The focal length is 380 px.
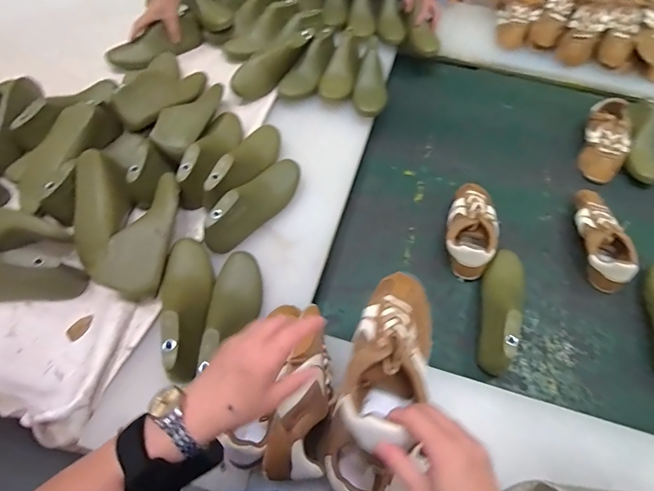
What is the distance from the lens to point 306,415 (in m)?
0.477

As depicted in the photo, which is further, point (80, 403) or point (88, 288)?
point (88, 288)

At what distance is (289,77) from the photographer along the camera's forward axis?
0.899 meters

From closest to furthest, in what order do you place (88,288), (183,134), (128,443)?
(128,443) → (88,288) → (183,134)

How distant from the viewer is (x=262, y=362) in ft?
1.102

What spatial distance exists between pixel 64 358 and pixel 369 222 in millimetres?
574

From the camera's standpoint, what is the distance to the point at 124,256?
61.8 centimetres

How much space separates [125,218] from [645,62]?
126.4 centimetres

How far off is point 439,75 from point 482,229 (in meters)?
0.510

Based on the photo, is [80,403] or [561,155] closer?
[80,403]

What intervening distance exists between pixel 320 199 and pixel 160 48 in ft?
1.879

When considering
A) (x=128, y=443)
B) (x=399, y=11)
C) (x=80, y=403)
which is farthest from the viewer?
(x=399, y=11)

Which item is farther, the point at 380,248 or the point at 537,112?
the point at 537,112

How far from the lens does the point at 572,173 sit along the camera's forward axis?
2.848 ft

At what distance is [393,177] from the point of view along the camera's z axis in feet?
2.823

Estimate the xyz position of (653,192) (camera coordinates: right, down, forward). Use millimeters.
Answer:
(729, -119, 850)

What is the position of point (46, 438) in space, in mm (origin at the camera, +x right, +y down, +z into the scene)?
(-375, 258, 513)

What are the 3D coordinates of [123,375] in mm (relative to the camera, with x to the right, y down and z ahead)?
(-307, 196, 578)

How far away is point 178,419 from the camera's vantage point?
1.038 ft

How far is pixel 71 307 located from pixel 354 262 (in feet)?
1.608

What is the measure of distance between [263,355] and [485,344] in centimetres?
43.5

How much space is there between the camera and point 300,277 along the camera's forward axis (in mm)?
667

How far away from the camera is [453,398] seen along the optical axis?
60.1 centimetres
